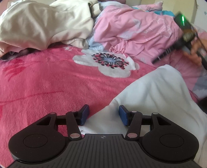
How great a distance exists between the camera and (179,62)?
314 millimetres

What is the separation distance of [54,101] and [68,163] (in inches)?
5.38

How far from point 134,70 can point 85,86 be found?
175 mm

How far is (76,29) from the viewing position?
32.0 centimetres

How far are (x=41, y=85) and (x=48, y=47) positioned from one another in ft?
0.713

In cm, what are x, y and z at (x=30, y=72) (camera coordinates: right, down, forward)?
(-19.1, -3.3, 19.6)

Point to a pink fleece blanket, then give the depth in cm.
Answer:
(38, 84), 17.4 cm

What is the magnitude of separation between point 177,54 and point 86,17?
0.391 m

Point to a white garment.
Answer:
(155, 97)

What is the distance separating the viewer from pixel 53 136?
0.054m

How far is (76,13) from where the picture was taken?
330 millimetres

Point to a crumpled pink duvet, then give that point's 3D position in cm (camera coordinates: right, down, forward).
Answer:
(136, 32), at (11.2, -18.6, 29.7)

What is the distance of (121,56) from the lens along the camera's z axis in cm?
37.7

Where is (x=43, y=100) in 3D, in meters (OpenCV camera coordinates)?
(-0.108, 0.028, 0.148)

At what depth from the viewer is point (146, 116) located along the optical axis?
0.092m

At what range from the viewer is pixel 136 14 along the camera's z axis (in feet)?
0.866

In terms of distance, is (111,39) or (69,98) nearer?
(69,98)

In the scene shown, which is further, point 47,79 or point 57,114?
point 47,79

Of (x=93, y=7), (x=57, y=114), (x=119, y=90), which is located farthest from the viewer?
(x=93, y=7)

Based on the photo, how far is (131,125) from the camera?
7.5 cm
